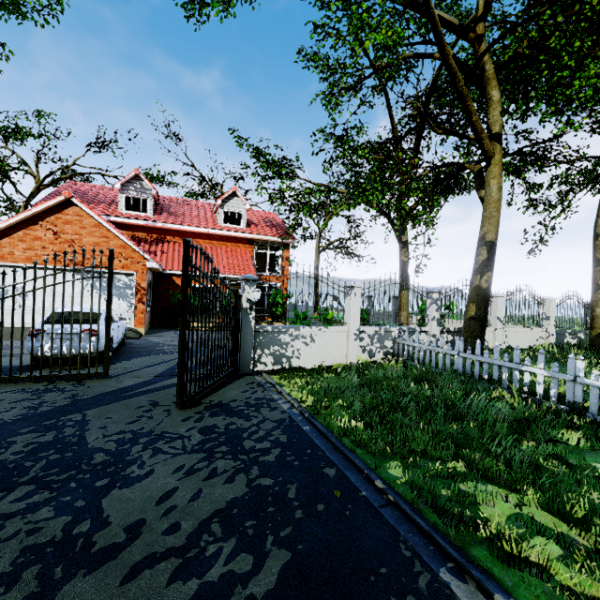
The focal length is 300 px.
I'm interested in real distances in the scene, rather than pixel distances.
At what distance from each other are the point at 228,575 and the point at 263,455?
1.68m

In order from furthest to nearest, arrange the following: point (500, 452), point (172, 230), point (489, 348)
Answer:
point (172, 230)
point (489, 348)
point (500, 452)

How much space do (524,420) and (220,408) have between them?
511 cm

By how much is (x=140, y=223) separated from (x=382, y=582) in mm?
20400

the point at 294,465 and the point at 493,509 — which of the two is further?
the point at 294,465

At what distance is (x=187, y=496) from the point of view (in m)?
3.01

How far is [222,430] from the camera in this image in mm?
4508

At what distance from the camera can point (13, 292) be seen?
616 centimetres

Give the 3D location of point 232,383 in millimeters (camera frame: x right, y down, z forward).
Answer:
(-1547, 1937, 6926)

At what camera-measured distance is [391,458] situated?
3.94 meters

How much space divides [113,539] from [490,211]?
1170 cm

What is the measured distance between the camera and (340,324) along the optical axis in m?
24.3

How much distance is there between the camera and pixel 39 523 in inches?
101

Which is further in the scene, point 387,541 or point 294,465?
point 294,465

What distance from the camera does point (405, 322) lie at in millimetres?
18281

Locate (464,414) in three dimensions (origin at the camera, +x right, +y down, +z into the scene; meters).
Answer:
(2.87, 2.00, 5.23)

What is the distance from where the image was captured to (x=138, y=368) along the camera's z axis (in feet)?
25.6

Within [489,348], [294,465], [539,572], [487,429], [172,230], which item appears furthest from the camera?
[172,230]

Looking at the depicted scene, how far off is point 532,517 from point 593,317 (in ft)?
39.3

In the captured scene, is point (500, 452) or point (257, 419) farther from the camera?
point (257, 419)

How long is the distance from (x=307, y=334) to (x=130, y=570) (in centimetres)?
677

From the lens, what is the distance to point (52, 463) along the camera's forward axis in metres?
3.45

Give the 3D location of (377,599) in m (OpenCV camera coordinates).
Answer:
(0.53, 2.06, 2.06)
